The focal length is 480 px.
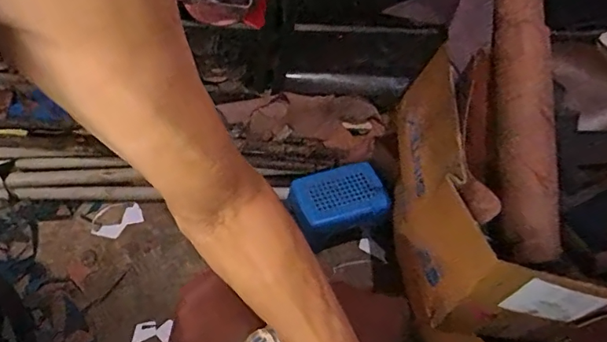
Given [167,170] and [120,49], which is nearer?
[120,49]

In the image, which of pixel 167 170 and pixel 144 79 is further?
pixel 167 170

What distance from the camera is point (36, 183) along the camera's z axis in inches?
53.01

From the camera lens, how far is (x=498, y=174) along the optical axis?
119.6 cm

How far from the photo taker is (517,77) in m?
1.18

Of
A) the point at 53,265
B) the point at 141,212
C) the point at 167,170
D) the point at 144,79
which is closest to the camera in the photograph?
the point at 144,79

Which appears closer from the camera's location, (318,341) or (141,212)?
(318,341)

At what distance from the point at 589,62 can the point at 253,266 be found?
47.82 inches

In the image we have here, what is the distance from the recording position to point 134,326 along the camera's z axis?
3.990ft

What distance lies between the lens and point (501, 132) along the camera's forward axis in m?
1.19

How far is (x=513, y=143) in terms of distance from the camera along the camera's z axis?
3.804 ft

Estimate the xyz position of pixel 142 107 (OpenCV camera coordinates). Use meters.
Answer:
(-0.076, -0.030, 0.217)

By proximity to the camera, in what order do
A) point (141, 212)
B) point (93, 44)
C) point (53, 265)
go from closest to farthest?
point (93, 44), point (53, 265), point (141, 212)

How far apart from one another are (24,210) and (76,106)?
1329 millimetres

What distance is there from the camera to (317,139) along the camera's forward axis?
1.50 m

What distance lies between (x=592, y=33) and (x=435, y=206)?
0.67 meters

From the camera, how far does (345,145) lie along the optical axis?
150.8 centimetres

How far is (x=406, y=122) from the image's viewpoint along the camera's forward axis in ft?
4.20

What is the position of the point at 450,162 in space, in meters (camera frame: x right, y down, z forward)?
(0.302, -0.016, 1.069)

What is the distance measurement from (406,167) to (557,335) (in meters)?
0.46

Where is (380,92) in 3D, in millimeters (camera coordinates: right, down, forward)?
(224, -235, 1506)

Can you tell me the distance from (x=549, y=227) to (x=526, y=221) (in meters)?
0.04

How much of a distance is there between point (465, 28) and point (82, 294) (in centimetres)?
120.6
